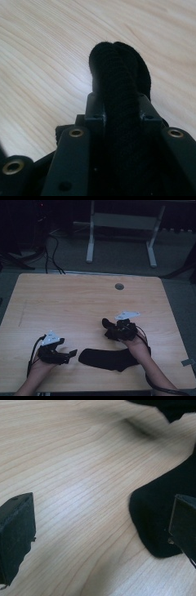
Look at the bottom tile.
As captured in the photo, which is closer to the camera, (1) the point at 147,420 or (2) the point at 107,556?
(2) the point at 107,556

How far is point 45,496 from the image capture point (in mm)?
142

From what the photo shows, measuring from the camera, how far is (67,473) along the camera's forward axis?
164 millimetres

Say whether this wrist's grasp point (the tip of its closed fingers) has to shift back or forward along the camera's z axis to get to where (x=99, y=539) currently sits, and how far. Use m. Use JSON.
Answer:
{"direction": "forward", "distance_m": 0.020}

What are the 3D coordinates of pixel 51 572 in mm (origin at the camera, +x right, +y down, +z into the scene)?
(-29, 47, 110)

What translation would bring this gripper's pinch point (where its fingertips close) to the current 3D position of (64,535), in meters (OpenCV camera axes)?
(-0.027, 0.020, 0.013)

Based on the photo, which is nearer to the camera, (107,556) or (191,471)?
(107,556)

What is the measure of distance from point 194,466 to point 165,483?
0.065 meters

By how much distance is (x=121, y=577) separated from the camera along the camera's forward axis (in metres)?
0.121

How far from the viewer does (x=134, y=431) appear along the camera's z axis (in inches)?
9.55

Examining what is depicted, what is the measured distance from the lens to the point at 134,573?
0.411 feet

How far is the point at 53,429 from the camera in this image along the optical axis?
7.76 inches

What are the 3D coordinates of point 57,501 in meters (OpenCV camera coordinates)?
(-0.033, 0.003, 0.142)

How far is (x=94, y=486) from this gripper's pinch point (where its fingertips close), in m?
0.053

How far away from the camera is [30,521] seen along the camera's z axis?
0.089m

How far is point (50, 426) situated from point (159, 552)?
17.0 centimetres

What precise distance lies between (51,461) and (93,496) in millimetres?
53

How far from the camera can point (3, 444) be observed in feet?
0.532

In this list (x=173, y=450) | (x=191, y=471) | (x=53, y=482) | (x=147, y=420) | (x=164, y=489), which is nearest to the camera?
(x=53, y=482)

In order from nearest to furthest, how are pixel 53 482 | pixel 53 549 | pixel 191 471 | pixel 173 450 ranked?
pixel 53 549
pixel 53 482
pixel 191 471
pixel 173 450

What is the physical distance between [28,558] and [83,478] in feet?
0.282

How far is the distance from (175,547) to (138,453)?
0.117 metres

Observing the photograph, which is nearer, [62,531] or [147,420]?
[62,531]

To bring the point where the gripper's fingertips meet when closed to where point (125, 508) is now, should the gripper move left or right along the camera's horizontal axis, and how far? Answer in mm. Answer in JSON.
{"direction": "right", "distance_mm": 22}

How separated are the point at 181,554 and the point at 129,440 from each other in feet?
0.478

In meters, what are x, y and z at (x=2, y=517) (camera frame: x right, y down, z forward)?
(-0.039, 0.008, 0.069)

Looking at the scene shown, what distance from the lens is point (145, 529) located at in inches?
5.82
